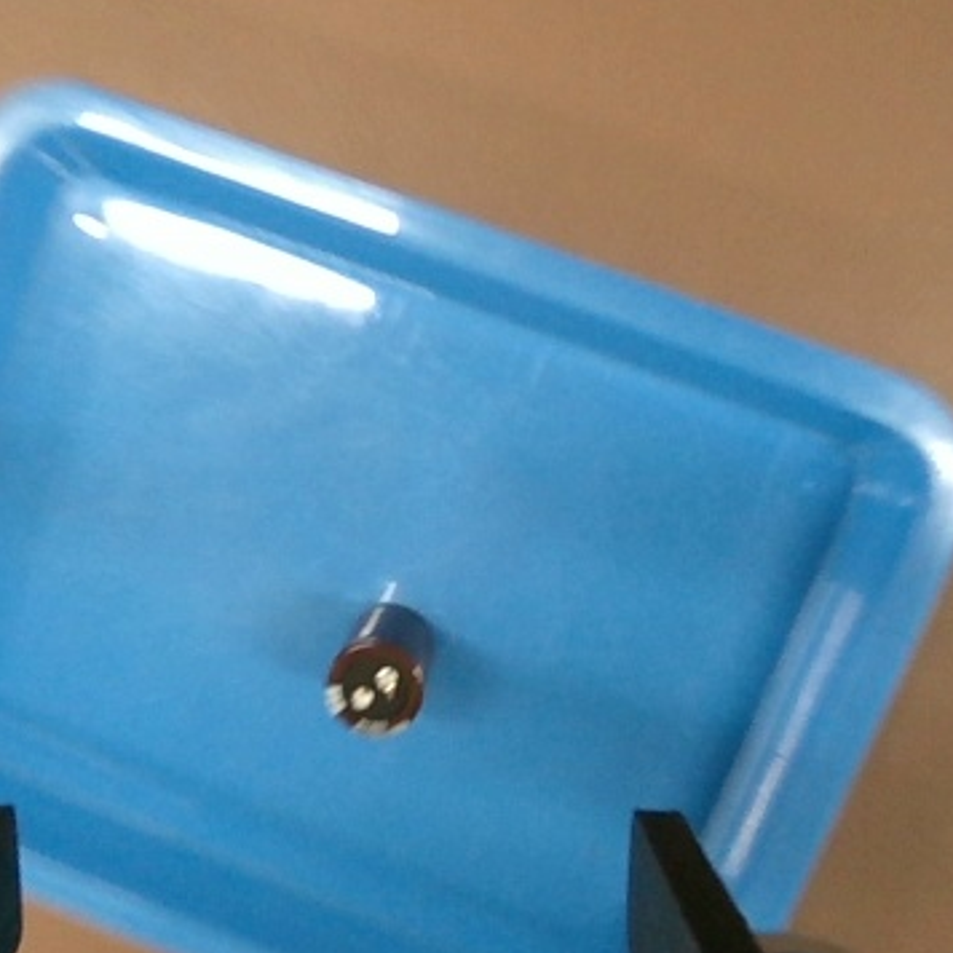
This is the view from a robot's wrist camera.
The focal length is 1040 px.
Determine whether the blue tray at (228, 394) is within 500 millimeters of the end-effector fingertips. Yes
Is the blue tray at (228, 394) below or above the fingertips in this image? The blue tray at (228, 394) appears above the fingertips in the image.
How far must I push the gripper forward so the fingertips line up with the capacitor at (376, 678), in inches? It's 5.6 inches.
